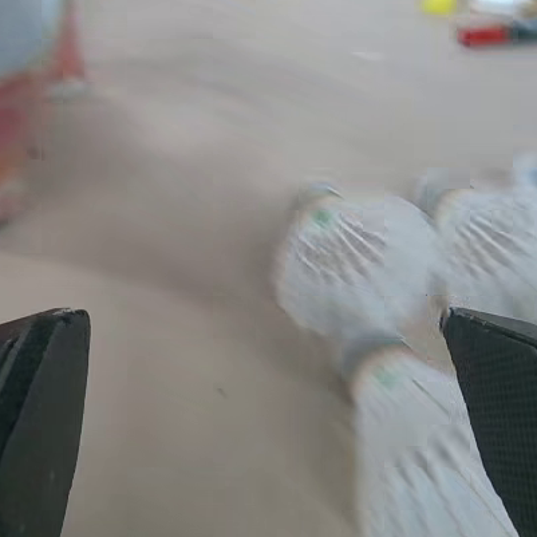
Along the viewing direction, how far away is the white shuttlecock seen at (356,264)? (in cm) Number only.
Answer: 22.1
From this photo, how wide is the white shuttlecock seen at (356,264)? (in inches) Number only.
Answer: 2.5
